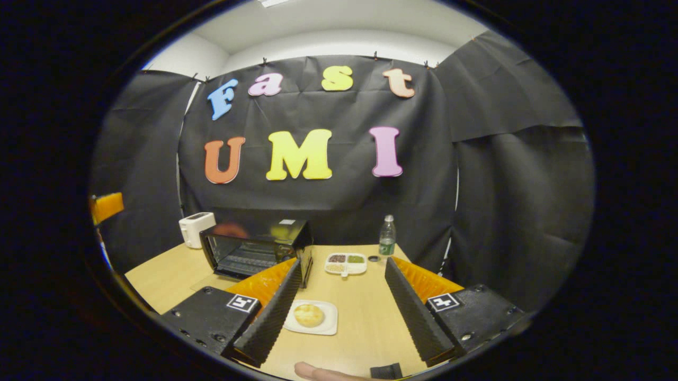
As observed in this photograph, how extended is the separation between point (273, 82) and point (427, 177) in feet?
3.831

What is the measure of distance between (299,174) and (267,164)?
0.645ft

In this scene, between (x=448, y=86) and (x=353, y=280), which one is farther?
(x=448, y=86)

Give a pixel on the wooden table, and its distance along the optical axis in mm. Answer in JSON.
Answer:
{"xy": [365, 317], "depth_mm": 322}

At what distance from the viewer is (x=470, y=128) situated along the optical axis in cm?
62.6

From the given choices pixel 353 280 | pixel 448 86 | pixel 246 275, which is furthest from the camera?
pixel 448 86

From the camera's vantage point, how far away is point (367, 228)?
86.6cm

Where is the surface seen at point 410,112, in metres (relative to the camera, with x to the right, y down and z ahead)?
(0.401, -0.529, 0.811)

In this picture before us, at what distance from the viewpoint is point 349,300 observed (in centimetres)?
40.1

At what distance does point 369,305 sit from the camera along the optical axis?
373 mm

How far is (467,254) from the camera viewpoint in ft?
2.167

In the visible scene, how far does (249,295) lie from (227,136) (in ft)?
3.494

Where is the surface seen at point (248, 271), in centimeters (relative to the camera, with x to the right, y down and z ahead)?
(-30.3, 29.1, 44.0)

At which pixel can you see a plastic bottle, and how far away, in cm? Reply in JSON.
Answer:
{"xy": [387, 236], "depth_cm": 58.6}

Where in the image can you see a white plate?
(327, 324)

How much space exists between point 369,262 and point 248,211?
2.300 ft

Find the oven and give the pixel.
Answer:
(254,246)

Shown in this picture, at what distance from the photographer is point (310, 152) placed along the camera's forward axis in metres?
0.849

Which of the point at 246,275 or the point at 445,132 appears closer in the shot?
the point at 246,275

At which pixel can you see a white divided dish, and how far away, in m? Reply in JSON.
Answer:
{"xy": [345, 263], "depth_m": 0.617}

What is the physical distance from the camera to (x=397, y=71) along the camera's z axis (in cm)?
80.7

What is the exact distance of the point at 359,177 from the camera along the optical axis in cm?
84.9
